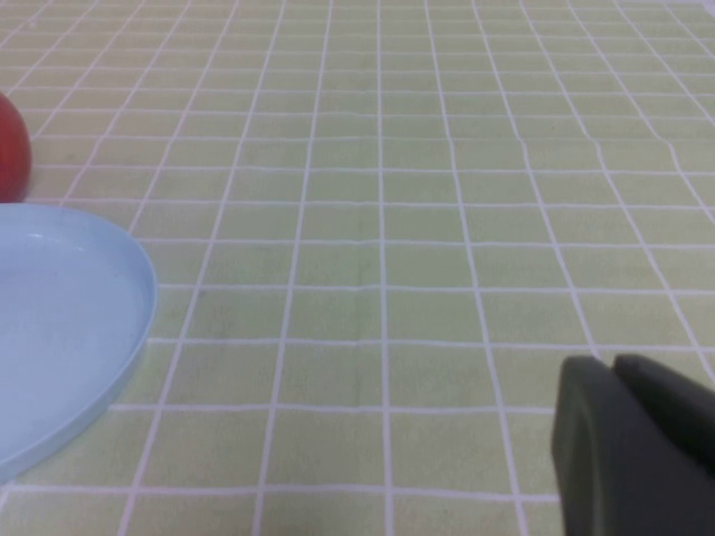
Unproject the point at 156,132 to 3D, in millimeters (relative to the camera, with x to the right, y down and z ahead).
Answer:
(-136, -103, 468)

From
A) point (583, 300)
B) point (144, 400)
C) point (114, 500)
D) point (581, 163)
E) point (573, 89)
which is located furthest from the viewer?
point (573, 89)

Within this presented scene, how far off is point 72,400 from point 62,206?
0.16 m

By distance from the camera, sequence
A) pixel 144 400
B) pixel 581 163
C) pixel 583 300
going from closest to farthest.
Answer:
pixel 144 400 → pixel 583 300 → pixel 581 163

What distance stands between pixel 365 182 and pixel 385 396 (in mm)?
170

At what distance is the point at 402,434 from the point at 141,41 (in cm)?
45.4

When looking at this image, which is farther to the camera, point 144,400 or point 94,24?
point 94,24

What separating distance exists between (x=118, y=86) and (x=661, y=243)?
0.40 meters

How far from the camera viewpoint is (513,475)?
0.27 m

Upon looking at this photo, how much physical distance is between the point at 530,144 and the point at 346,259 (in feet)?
0.56

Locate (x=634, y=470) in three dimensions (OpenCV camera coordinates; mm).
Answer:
(32, 22, 79)

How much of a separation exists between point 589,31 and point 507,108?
0.552 ft

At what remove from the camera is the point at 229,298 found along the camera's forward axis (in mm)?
342

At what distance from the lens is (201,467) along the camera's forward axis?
269 mm

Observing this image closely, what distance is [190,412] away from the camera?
0.29 m

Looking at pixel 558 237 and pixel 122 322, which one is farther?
pixel 558 237

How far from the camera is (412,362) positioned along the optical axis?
1.018 ft

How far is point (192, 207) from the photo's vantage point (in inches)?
15.82

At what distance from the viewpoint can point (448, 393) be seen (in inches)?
11.67

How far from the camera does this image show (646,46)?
0.57m

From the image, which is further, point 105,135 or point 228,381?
point 105,135

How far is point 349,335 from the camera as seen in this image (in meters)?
0.32

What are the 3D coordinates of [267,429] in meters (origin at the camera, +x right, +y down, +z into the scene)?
(-0.037, 0.061, 0.282)
